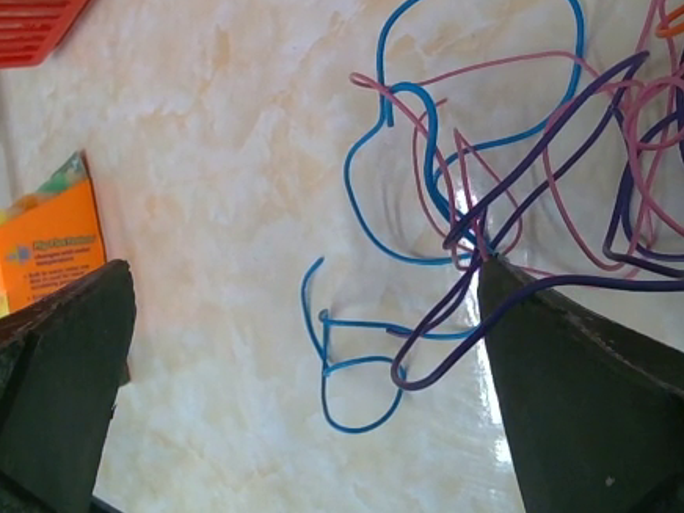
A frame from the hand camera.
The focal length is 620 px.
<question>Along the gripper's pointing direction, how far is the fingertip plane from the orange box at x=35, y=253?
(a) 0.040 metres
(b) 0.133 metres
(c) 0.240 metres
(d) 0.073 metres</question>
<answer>b</answer>
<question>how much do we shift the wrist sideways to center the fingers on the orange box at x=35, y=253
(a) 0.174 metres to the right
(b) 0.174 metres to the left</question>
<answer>b</answer>
